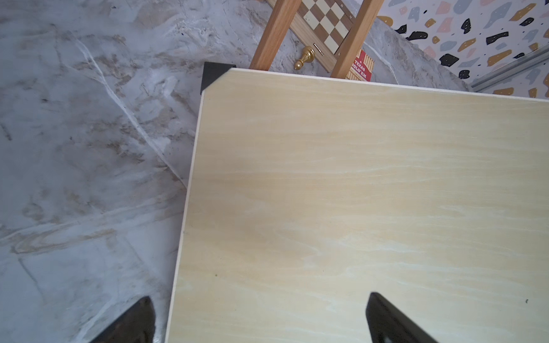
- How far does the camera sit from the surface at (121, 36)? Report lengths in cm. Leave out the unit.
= 25.0
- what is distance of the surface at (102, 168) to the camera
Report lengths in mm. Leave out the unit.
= 211
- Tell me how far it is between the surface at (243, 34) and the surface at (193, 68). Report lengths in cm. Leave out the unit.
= 10.6
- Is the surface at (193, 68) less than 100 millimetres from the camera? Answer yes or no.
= No.
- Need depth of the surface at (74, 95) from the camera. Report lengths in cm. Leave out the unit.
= 21.4
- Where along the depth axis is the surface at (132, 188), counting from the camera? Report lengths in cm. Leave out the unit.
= 22.1
